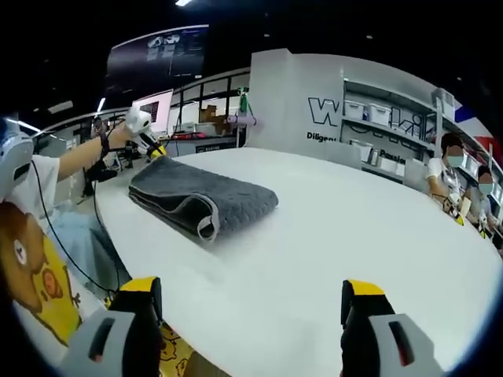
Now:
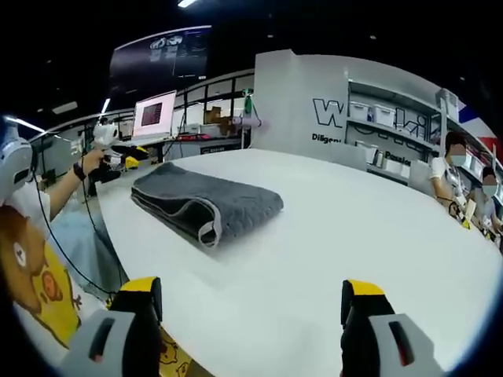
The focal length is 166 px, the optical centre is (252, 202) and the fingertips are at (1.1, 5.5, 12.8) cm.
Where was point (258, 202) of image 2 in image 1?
[254, 199]
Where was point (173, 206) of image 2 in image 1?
[171, 203]
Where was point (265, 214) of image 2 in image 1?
[261, 210]
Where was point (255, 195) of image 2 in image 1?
[251, 192]
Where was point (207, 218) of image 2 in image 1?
[205, 213]
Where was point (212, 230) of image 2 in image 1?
[210, 224]
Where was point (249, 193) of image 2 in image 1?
[245, 190]
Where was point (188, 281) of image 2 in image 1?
[187, 277]
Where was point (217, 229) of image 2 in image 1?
[215, 223]
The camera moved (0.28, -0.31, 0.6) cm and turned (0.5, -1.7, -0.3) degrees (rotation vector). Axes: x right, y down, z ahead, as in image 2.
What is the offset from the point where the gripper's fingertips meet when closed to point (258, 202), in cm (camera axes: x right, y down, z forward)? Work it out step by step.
Same point in image 1: (254, 199)
Lens distortion: small
Corrected for the turn = (254, 199) rotated by (-0.5, 1.7, 0.3) degrees = (259, 200)
Disparity in y = 200 - 202 = -2 px, too small to triangulate
Depth: about 26.8 cm
Right of the camera = (x - centre x) * depth / focal length = (258 - 252) * 26.8 / 166 = 1.0 cm
Down from the camera = (y - centre y) * depth / focal length = (202 - 202) * 26.8 / 166 = 0.0 cm
Offset = (right, down, depth) - fingertips = (1.0, 0.0, 26.8) - (1.1, 5.5, 12.8) = (-0.1, -5.5, 14.0) cm
Is that point where the fingertips would close? no
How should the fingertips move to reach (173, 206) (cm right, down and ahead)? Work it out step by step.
Same point in image 1: (171, 203)
Lens distortion: small
Corrected for the turn = (171, 203) rotated by (-0.5, 1.7, 0.3) degrees = (177, 204)
Disparity in x = 177 - 173 = 4 px, too small to triangulate
Depth: about 24.1 cm
Right of the camera: about -12.6 cm
Down from the camera: about 0.6 cm
Offset = (right, down, depth) - fingertips = (-12.6, 0.6, 24.1) - (1.1, 5.5, 12.8) = (-13.7, -4.9, 11.3) cm
Is that point where the fingertips would close? no
